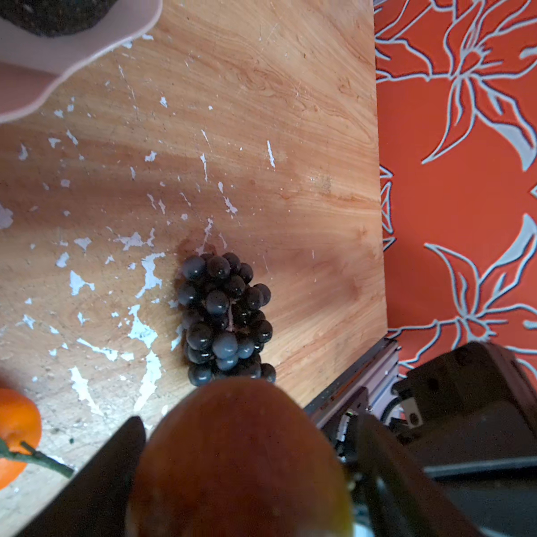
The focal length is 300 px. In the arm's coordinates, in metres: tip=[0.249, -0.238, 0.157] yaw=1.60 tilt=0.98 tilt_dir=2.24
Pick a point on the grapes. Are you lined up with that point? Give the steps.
Grapes: at (222, 315)
Spot straight below the gripper: (72, 356)
Offset right in the image ≈ 0.090 m
Offset up in the image ≈ 0.017 m
Image right, in the arm's axes = (cos(yaw), sin(yaw)) = (cos(1.60), sin(1.60)) = (-0.029, 1.000)
Image up, in the arm's axes = (-sin(yaw), cos(yaw)) = (-1.000, -0.029)
Move = offset right * image right + offset up * image up = 0.090 * (-0.029, 1.000) + 0.017 * (-1.000, -0.029) = (-0.020, 0.090) m
Goal = tip + move = (0.249, -0.238) + (-0.020, 0.090) = (0.229, -0.148) m
Distance to move = sqrt((-0.020)^2 + 0.090^2) = 0.092 m
Lined up (within 0.02 m)? 0.092 >= 0.02, so no
